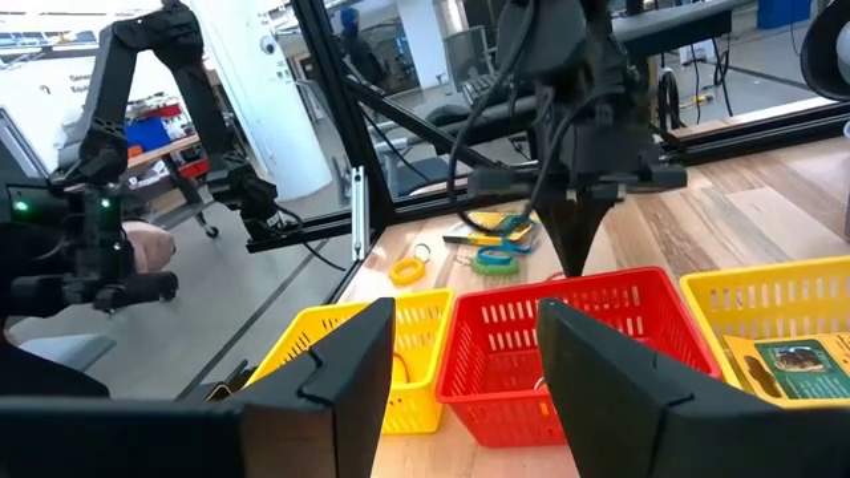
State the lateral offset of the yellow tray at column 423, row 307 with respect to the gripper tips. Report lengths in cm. Left by 1.3 cm
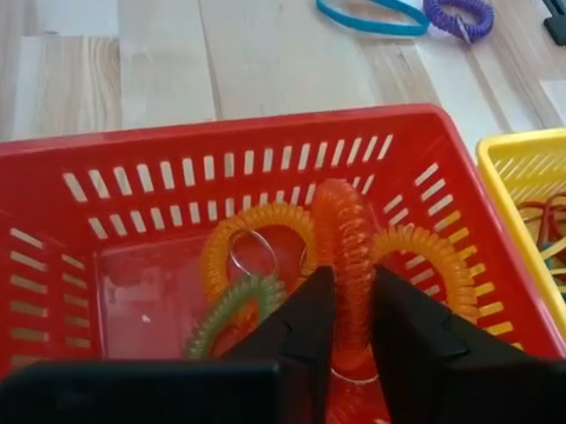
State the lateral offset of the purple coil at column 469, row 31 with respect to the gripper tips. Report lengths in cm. Right by 9.3 cm
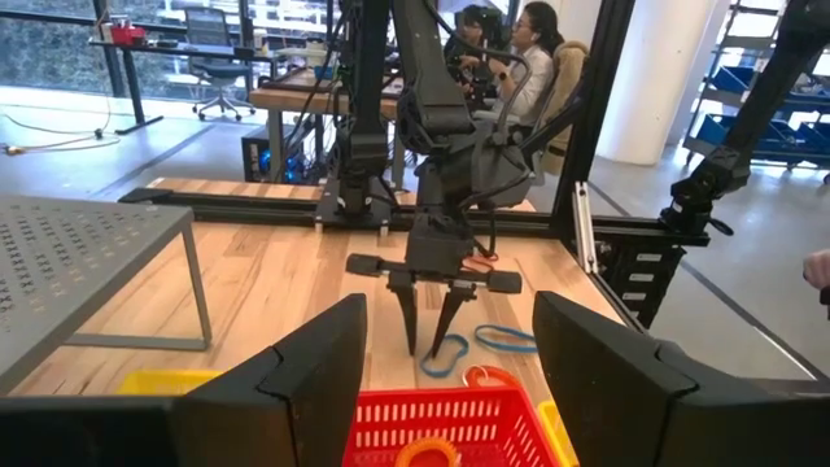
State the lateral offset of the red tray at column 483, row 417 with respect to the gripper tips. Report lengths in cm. Right by 4.3 cm
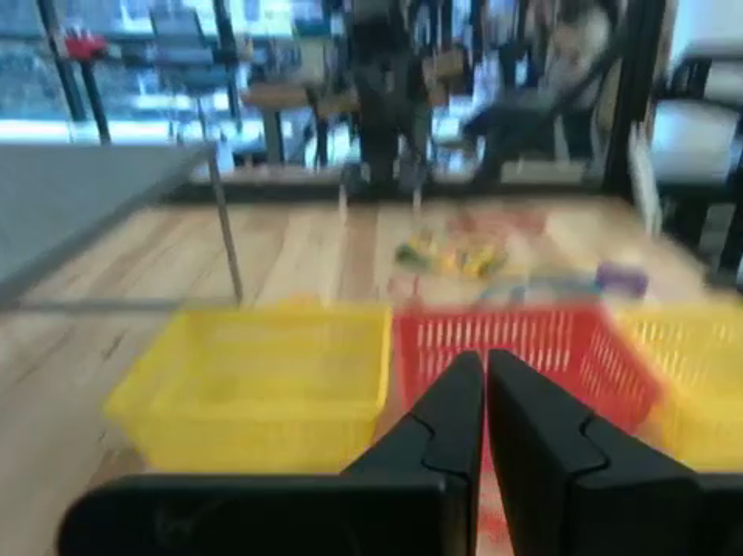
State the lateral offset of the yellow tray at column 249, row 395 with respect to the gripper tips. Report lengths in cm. Left by 14.9 cm
